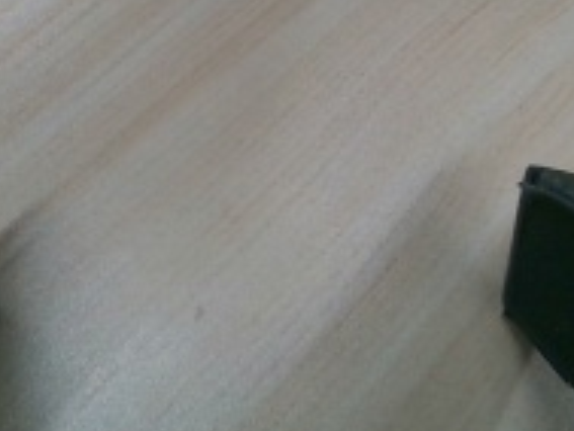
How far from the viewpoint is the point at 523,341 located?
0.110 meters

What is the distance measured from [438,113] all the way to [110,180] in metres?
0.061

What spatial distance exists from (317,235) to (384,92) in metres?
0.032

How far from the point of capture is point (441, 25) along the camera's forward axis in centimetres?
13.3

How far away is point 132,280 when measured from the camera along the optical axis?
4.13 inches

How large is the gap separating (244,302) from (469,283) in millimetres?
36

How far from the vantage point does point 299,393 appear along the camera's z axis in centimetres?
10.2

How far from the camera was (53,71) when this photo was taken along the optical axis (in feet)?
0.389

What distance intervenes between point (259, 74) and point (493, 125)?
0.142ft

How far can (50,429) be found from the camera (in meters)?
0.095

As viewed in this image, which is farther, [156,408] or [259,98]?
[259,98]

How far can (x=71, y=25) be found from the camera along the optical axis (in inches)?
4.84

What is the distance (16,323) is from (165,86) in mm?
50

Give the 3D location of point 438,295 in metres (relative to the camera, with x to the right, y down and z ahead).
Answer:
(0.023, 0.012, 0.111)

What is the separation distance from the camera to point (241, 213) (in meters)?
0.112

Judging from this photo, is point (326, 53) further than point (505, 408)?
Yes

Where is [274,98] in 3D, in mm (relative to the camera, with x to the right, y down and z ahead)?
(-3, -22, 122)

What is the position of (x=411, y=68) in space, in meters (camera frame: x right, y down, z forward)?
(0.023, -0.028, 0.128)

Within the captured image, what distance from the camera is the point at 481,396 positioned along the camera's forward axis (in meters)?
0.106

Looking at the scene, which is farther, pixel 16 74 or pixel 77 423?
pixel 16 74

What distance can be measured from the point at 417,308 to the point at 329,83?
44 millimetres
